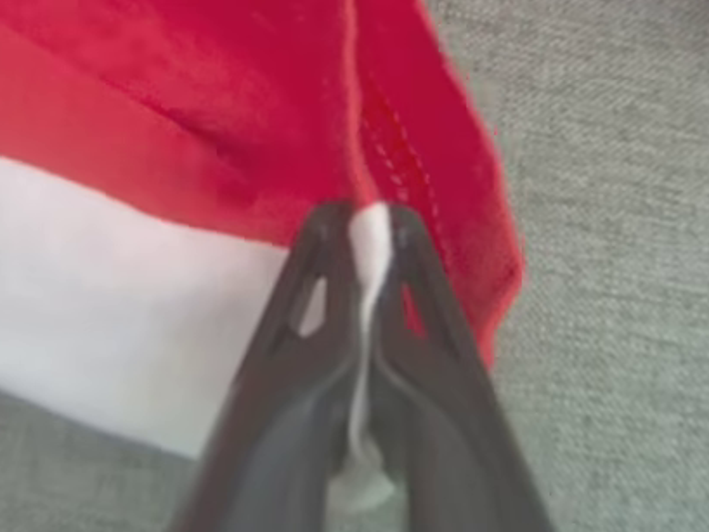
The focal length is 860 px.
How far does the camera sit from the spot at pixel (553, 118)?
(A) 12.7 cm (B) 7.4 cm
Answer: A
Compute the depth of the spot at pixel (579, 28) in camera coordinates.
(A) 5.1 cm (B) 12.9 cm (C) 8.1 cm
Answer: B
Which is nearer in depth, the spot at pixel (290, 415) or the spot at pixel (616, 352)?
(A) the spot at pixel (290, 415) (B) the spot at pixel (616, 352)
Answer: A
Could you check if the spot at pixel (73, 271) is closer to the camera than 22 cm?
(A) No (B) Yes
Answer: B
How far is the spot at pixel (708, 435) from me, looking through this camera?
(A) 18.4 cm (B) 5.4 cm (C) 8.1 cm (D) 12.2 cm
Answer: D
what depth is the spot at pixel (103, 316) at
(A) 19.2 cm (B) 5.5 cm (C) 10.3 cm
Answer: C
